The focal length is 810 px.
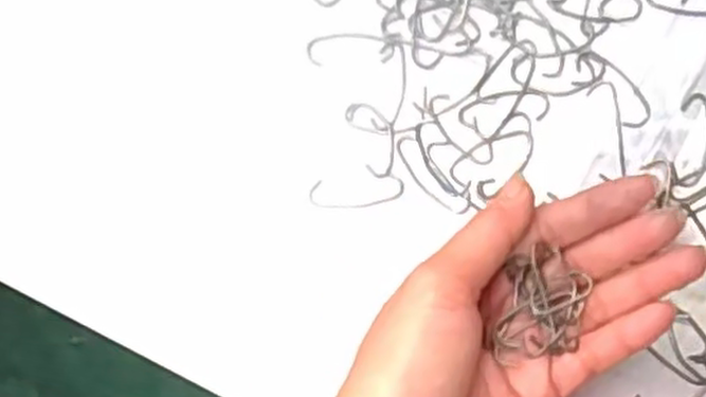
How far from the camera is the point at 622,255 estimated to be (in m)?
0.281

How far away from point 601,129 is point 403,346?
139mm

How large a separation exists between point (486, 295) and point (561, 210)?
0.131 ft

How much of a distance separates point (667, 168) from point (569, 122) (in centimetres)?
4.3

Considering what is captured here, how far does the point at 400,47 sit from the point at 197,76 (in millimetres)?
95

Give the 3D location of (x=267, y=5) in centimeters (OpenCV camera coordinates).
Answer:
(-3.6, -8.1, 35.9)

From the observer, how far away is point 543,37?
1.092 feet

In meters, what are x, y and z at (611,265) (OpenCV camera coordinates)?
(0.093, 0.024, 0.284)

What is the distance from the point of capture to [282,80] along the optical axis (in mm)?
357

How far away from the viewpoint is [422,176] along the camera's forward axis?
0.342 m

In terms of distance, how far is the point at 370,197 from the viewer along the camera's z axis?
344 millimetres

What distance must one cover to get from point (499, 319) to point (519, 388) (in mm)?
25

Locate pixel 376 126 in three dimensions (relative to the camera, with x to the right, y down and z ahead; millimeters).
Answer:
(11, -30, 346)

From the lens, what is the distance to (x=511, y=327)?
286mm

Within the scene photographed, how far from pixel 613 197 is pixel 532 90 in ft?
0.241

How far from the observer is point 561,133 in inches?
13.04

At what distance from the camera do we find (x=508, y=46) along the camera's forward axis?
336 mm

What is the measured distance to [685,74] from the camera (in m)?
0.323
